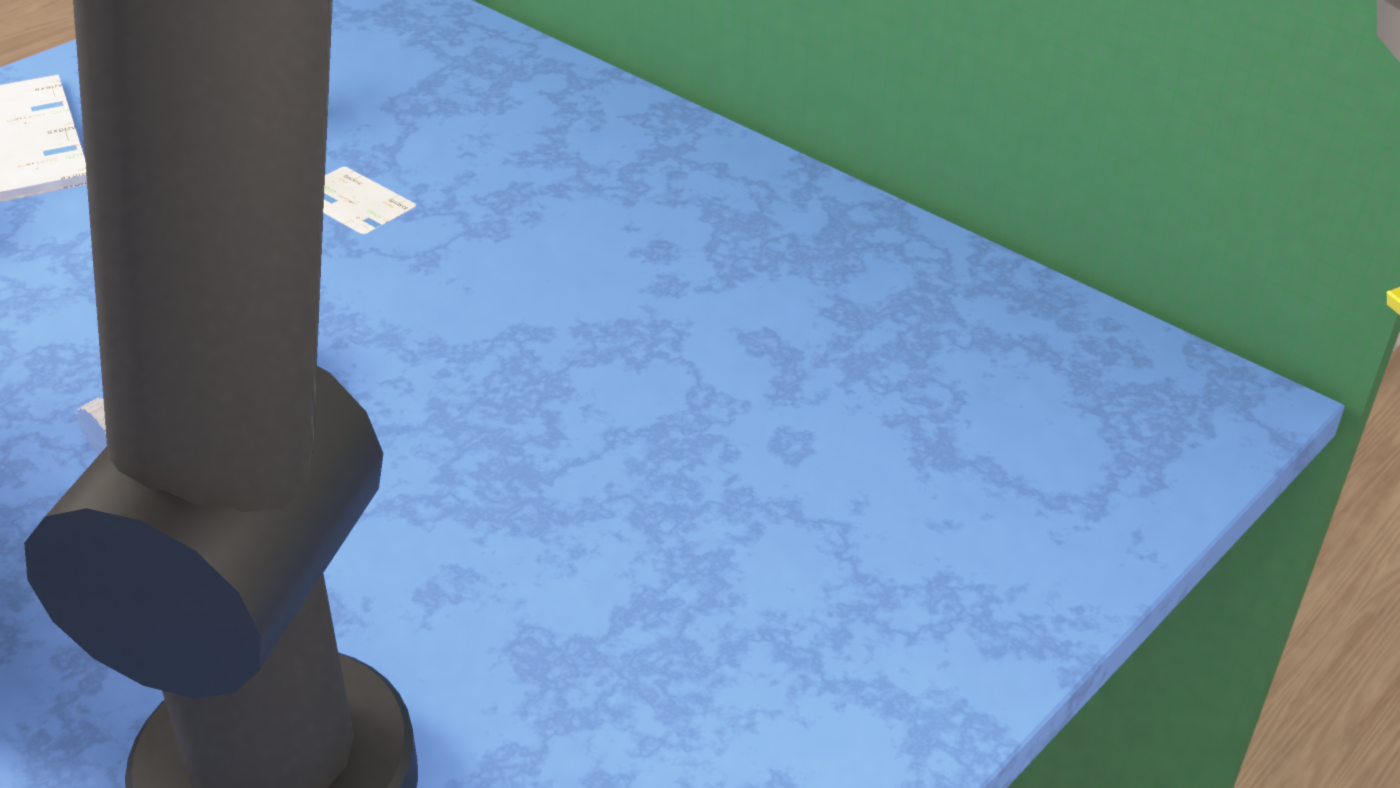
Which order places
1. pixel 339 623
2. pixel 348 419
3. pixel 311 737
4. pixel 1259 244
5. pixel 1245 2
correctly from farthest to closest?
pixel 1259 244 > pixel 1245 2 > pixel 339 623 > pixel 311 737 > pixel 348 419

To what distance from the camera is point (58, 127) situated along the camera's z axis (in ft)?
4.31

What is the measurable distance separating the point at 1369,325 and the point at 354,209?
73.2cm

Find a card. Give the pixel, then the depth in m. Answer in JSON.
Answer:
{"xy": [361, 201], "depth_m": 1.251}

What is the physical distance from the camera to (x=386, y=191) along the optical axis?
1.26 metres

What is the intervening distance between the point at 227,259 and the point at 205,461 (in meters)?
0.10

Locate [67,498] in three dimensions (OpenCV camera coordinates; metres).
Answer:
(-0.252, 0.042, 0.644)

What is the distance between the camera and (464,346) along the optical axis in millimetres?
1113

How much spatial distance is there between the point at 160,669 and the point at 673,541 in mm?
357

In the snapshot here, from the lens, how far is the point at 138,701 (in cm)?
86.8

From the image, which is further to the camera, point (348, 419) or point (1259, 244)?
point (1259, 244)

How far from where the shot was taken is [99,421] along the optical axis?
39.05 inches

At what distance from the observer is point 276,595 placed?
2.154ft

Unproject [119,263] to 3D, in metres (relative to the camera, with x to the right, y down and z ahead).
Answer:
(-0.204, -0.046, 0.568)

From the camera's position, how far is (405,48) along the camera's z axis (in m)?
1.45

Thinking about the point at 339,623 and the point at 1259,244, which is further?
the point at 1259,244

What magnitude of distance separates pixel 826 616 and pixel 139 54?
0.54 metres

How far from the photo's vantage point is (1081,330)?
3.735ft
